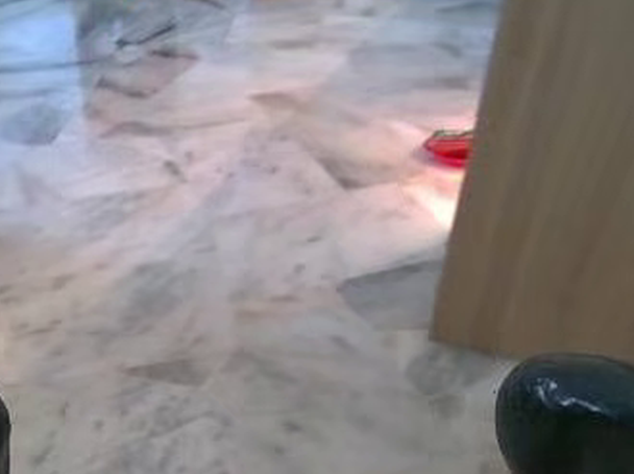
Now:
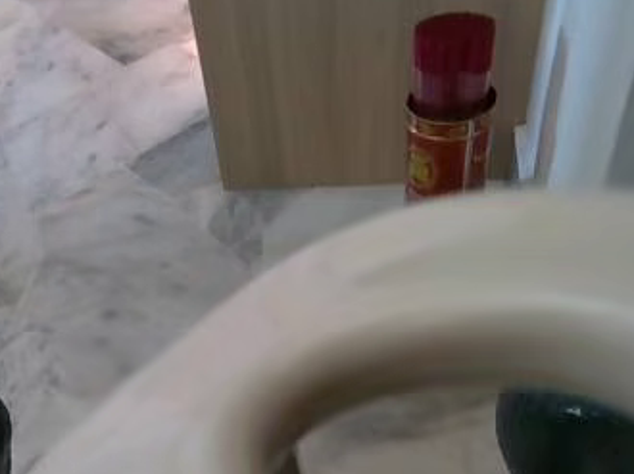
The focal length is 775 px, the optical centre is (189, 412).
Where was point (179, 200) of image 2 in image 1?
[380, 335]
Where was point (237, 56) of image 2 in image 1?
[492, 223]
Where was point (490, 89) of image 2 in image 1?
out of view
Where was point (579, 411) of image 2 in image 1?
on the gripper
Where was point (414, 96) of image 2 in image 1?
out of view
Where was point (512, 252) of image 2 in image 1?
out of view
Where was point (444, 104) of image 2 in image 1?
out of view
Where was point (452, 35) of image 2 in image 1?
out of view
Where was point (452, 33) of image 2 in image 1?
out of view
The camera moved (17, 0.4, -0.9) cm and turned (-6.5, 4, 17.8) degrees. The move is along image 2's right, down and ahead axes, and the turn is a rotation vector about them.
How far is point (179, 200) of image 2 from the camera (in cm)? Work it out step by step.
In image 1: (380, 335)
Lens distortion: small
With the camera's turn undone = (380, 335) rotated by (6.5, -4, -17.8) degrees = (281, 201)
Shift in x = 281 - 179 = 102 px
Pixels from centre = 281 - 189 = 92 px
Depth = (focal length * move right - pixels from centre * move ahead) / shift = (775 * 17 - 92 * (-0.9)) / 102 = (13175 - (-82.8)) / 102 = 13257.8 / 102 = 130.0 cm
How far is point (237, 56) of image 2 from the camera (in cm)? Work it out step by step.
In image 1: (492, 223)
Lens distortion: small
With the camera's turn undone = (492, 223) rotated by (6.5, -4, -17.8) degrees = (356, 55)
Shift in x = 356 - 237 = 119 px
Pixels from centre = 356 - 189 = 167 px
Depth = (focal length * move right - pixels from centre * move ahead) / shift = (775 * 17 - 167 * (-0.9)) / 119 = (13175 - (-150.3)) / 119 = 13325.3 / 119 = 112.0 cm
